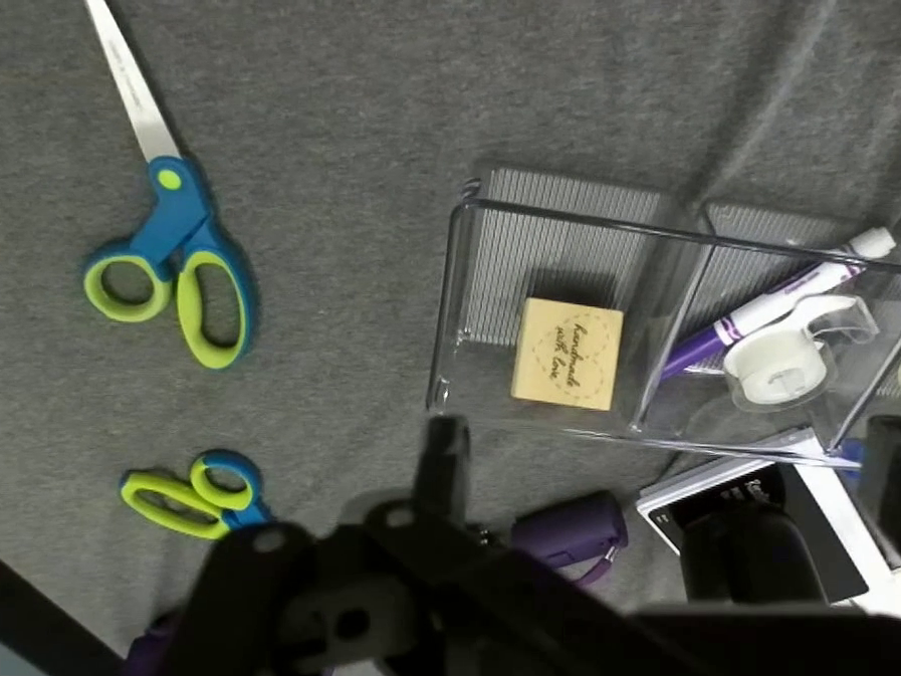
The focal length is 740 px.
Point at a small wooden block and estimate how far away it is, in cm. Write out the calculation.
Location: (569, 338)
Endpoints: (518, 346), (617, 361)
Size in the image = √((617 − 518)² + (361 − 346)²) = 100 px
True size ≈ 5.1 cm
Distance = focal length × true size / size in the image = 740 × 5.1 / 100 = 37.7 cm
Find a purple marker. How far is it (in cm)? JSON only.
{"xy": [873, 242], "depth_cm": 36.6}
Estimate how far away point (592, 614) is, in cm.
8.7
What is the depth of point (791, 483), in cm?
48.1
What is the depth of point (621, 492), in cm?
49.8
